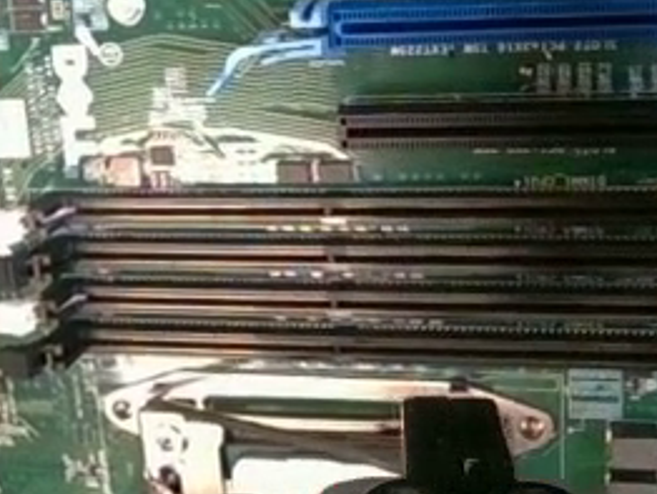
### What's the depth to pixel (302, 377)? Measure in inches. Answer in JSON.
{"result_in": 8.8}

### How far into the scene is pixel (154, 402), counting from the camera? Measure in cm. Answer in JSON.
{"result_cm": 23.1}

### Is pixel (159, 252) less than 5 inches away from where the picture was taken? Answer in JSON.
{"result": false}

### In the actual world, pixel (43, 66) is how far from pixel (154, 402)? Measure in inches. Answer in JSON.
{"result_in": 3.1}

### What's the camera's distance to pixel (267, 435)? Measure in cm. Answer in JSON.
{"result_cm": 22.5}

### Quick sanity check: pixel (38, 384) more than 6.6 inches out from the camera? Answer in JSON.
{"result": true}

